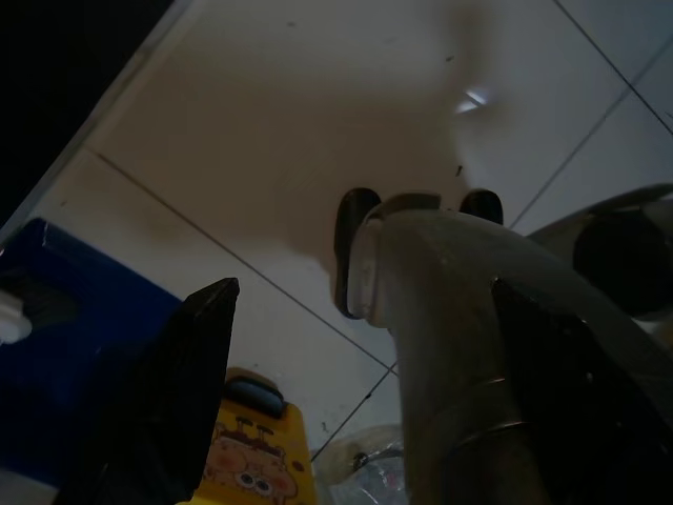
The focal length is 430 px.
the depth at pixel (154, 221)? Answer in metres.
I'd estimate 0.586 m.
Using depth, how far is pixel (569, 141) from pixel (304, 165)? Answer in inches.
About 15.8 in.
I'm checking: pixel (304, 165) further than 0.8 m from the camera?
no
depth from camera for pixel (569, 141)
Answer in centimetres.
64.5 cm or so.
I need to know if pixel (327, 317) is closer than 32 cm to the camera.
no
